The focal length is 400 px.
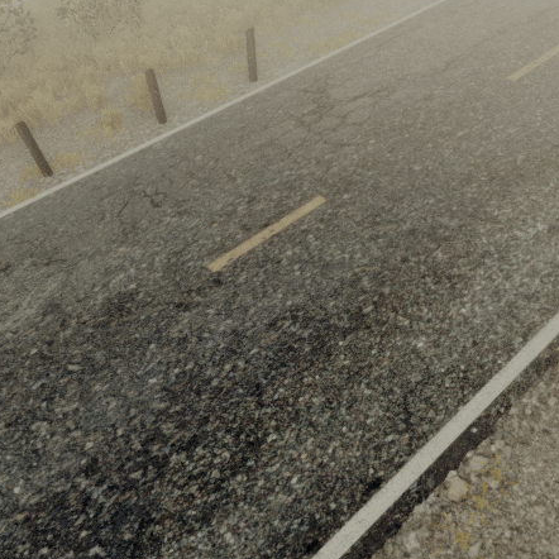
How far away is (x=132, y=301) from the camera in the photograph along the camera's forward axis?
5.47 m

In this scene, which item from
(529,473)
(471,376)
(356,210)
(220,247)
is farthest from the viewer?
(356,210)

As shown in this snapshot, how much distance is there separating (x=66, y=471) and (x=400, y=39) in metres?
11.2

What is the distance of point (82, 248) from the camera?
621 cm

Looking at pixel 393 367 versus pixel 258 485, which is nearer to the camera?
pixel 258 485

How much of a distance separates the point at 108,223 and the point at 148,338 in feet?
8.19

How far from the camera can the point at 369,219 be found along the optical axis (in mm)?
6408

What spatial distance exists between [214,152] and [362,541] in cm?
666

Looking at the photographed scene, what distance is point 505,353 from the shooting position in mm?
4968

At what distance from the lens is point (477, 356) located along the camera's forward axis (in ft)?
16.2

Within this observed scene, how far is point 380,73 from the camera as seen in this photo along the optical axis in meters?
9.39

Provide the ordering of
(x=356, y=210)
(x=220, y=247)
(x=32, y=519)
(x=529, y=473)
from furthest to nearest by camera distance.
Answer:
(x=356, y=210) > (x=220, y=247) > (x=529, y=473) > (x=32, y=519)

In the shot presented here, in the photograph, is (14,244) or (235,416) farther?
(14,244)

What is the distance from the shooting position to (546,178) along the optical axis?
22.8 ft

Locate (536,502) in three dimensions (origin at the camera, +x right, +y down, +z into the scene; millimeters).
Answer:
(2616, 2291, 4019)

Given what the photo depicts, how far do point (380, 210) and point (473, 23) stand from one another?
7.21m

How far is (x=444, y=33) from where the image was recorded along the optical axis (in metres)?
10.5

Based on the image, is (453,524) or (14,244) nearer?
(453,524)

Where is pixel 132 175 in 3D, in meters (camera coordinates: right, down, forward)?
(-2.69, -1.83, 7.46)

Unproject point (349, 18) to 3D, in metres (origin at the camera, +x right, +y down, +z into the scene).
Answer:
(1.81, -6.86, 11.94)

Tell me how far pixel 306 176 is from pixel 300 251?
1732 millimetres

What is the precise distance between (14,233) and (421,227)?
6461mm

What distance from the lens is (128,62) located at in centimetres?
1049
